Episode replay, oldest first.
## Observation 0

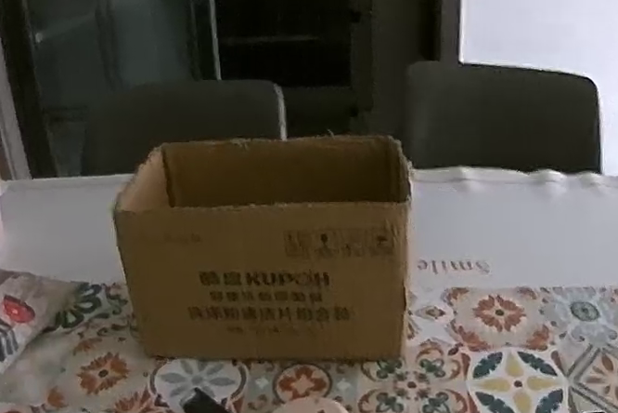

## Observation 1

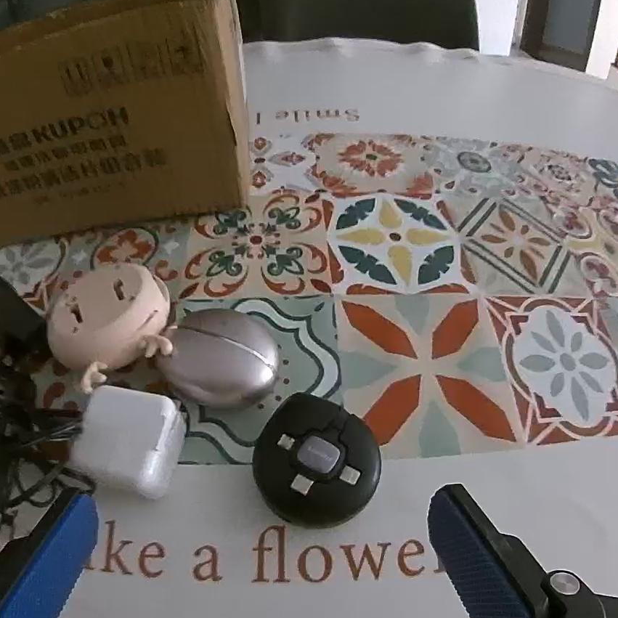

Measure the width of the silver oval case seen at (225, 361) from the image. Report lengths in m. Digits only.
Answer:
0.059
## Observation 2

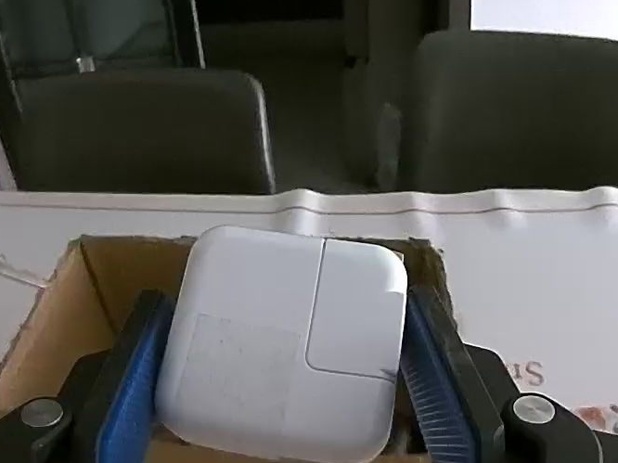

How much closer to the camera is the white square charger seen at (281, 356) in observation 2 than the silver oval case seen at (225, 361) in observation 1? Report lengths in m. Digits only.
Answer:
0.107
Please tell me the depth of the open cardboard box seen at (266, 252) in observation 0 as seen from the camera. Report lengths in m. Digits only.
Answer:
0.428
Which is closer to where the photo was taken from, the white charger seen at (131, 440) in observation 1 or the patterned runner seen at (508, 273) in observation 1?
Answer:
white charger
